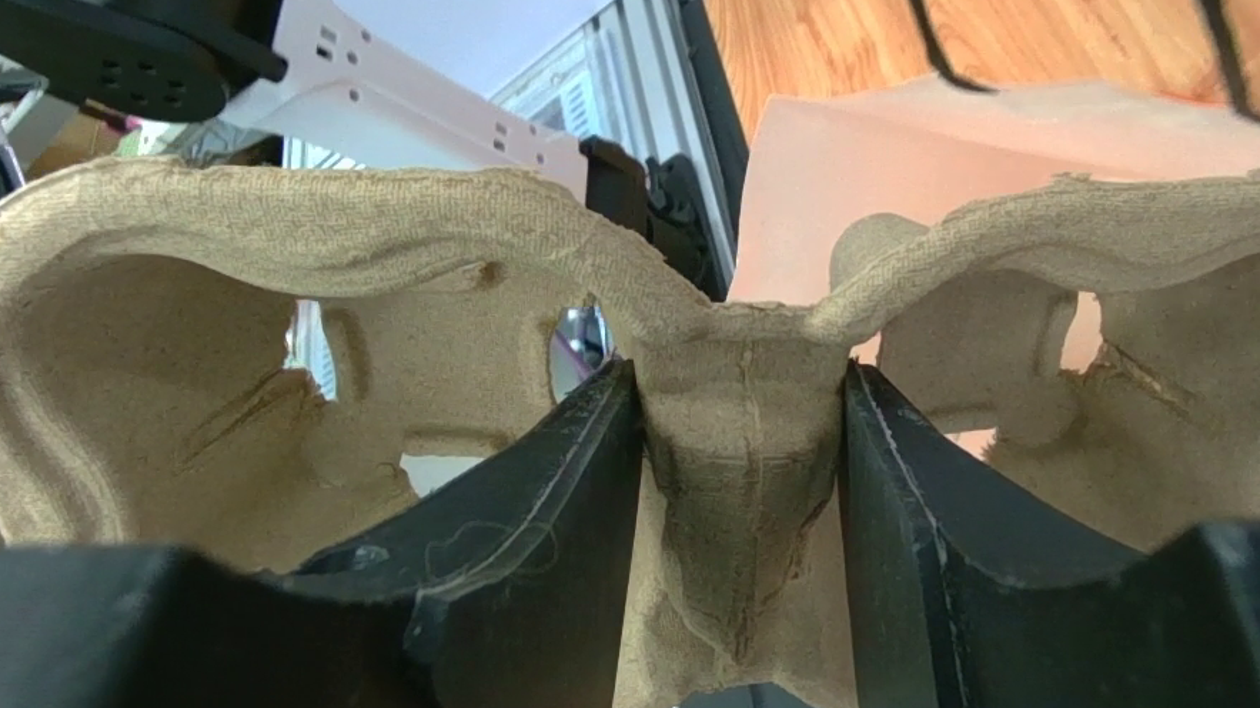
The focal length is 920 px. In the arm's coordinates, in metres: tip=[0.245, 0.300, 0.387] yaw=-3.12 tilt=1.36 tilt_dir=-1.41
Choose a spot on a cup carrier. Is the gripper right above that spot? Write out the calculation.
Cup carrier: pixel (137, 274)
Going straight down, the gripper lands at: (733, 374)
Offset right in the picture ≈ -0.052 m
Offset up in the picture ≈ 0.004 m
Picture right, in the arm's axes = (cos(yaw), sin(yaw)) = (cos(-3.12), sin(-3.12)) = (-1.000, -0.022)
Picture up, in the arm's axes = (-sin(yaw), cos(yaw)) = (0.022, -1.000)
Move = offset right × picture right + offset up × picture up = -0.052 × (-1.000, -0.022) + 0.004 × (0.022, -1.000) = (0.052, -0.003) m
Goal = tip + move = (0.245, 0.300) + (0.052, -0.003) = (0.297, 0.297) m
Distance to move = √(0.052² + (-0.003)²) = 0.052 m
Lined up (within 0.02 m)? 0.052 ≥ 0.02, so no
